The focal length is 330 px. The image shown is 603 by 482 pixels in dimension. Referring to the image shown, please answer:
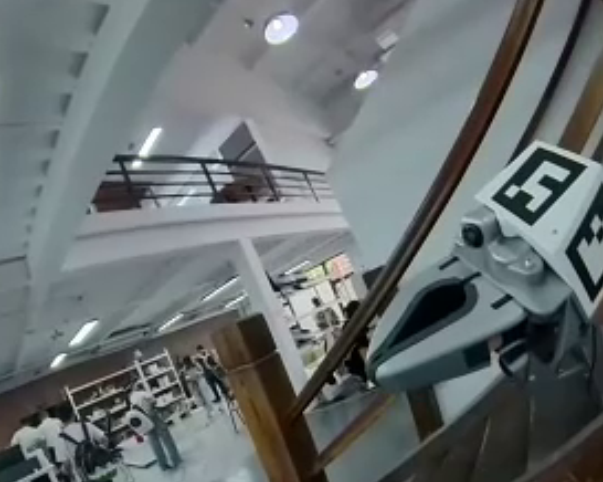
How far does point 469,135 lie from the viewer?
2.427 ft

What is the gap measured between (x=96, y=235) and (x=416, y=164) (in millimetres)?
2611

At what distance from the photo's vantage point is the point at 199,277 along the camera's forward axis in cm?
476.0

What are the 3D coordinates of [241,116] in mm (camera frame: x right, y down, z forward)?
(-1039, -2418, 6563)

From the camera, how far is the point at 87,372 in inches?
174.39

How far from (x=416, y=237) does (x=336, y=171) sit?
68.01 inches

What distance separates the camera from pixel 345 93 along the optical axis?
7.754m

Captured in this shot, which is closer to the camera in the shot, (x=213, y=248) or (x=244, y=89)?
(x=213, y=248)

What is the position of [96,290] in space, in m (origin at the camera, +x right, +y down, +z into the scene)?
(-2.573, 0.511, 3.692)

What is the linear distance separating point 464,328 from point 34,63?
1.665 metres

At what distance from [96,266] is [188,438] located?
3235 mm

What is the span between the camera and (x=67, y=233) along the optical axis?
1947 mm

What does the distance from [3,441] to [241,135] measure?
6.962 m

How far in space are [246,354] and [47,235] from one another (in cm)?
172.4

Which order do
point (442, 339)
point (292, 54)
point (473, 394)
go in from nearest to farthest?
point (442, 339) → point (473, 394) → point (292, 54)

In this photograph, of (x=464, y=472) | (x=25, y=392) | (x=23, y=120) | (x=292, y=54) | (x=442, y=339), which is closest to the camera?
(x=442, y=339)

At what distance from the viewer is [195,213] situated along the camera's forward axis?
146.72 inches

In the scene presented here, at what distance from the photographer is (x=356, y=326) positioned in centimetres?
89.3

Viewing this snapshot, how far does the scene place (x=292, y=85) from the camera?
675.9cm

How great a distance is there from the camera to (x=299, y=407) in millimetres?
1005

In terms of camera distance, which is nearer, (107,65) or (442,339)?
(442,339)

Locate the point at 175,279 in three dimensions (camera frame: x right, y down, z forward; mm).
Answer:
(-1769, 495, 4543)

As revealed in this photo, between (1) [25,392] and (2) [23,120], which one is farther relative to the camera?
(1) [25,392]
